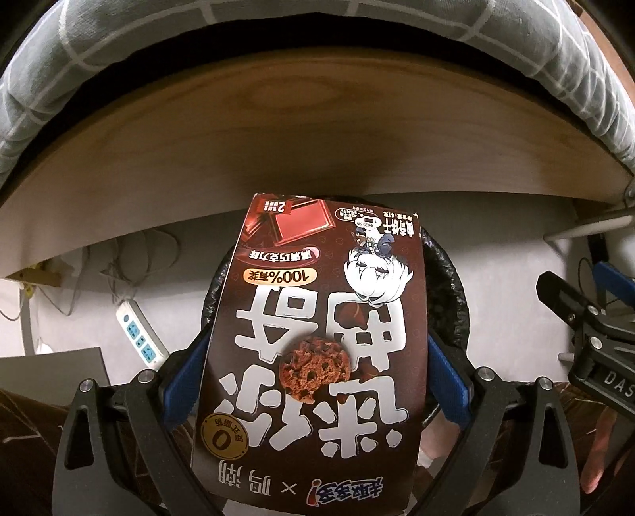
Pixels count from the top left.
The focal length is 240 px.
the point at (211, 413) observed depth:
7 cm
the point at (435, 232) distance to camera:
52 cm
the point at (202, 414) distance from viewpoint:
7 cm
the point at (485, 283) z distance from camera:
50 cm
the point at (315, 180) depth estimate:
21 cm
distant one of the point at (366, 417), the point at (456, 255):
the point at (456, 255)
